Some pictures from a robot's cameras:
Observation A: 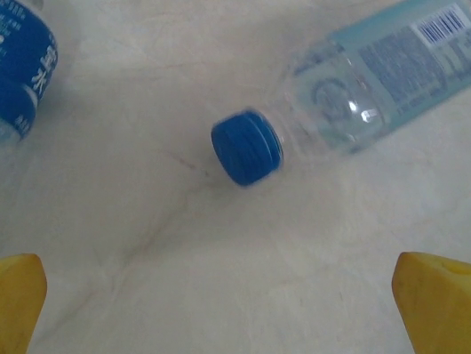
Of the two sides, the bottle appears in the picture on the right.
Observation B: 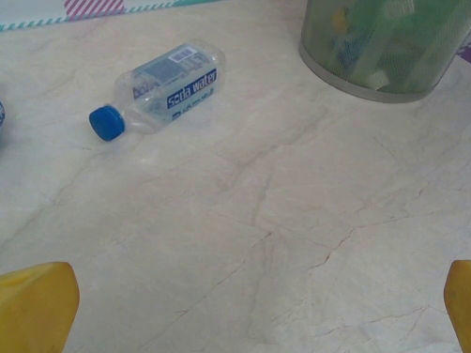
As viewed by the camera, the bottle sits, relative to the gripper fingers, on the left.
